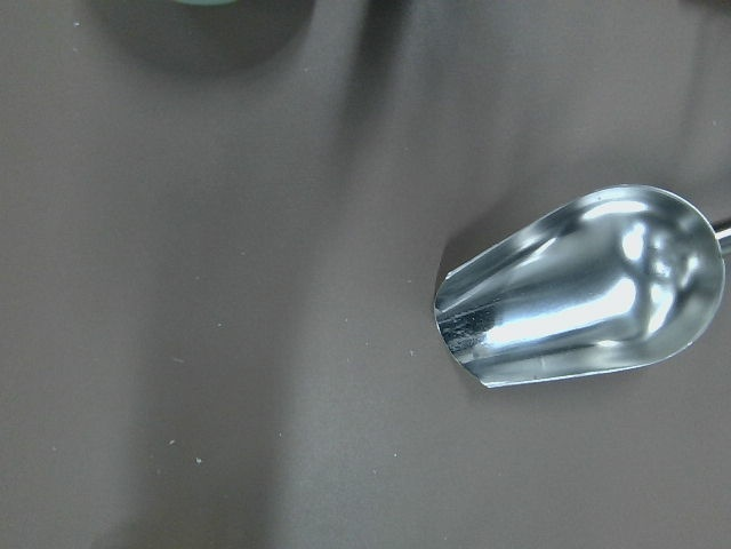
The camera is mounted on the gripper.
Query: What distance separates the metal scoop seen at <584, 287> from the camera? Reply in plain English.
Result: Maybe 292 millimeters.
Query: The point at <672, 359> — depth? Reply in plain English.
Result: 317 millimeters, roughly.
Query: How far does the point at <201, 386> lie from the point of view of this shot? Reply in plain English.
Result: That's 313 millimeters.
Query: Tell me how far into the scene the point at <26, 365> sits, measured from the camera. Reply in plain English.
Result: Approximately 310 millimeters.
Query: Not the pixel distance, the real one: how far is the point at <26, 365> from the metal scoop seen at <584, 287>? Reply in plain English.
Result: Close to 324 millimeters.
